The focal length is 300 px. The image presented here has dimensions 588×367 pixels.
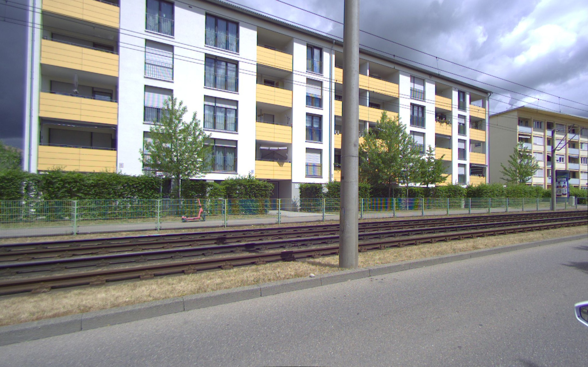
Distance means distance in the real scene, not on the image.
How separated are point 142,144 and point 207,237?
32.5 ft

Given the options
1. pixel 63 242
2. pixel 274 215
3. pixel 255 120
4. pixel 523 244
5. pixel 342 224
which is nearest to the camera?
pixel 342 224

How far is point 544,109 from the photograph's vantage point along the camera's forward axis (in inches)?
1990

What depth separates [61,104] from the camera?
16.4m

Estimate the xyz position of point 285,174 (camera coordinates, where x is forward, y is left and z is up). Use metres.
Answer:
(23.33, 0.82, 0.85)

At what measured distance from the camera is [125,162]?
1783cm

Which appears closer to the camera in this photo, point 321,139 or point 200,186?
point 200,186

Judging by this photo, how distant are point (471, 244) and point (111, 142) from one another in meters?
19.5

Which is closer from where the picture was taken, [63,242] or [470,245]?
[470,245]

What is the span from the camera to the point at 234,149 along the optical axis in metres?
21.5

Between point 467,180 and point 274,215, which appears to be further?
point 467,180

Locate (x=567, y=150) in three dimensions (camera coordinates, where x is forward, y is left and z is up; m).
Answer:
(55.01, -49.55, 6.18)

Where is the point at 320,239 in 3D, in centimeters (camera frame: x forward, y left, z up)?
(954, -78, -163)

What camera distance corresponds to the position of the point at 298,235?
10.4m

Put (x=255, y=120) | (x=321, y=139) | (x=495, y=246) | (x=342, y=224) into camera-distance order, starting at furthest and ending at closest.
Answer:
(x=321, y=139), (x=255, y=120), (x=495, y=246), (x=342, y=224)

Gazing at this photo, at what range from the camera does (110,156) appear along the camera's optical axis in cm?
1748

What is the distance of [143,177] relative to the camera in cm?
1538

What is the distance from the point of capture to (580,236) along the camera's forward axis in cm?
944

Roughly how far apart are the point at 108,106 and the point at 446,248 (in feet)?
61.1

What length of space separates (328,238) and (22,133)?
54.4 feet

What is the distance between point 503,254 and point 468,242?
1790 millimetres

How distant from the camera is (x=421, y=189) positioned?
1052 inches

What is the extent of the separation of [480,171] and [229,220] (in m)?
35.8
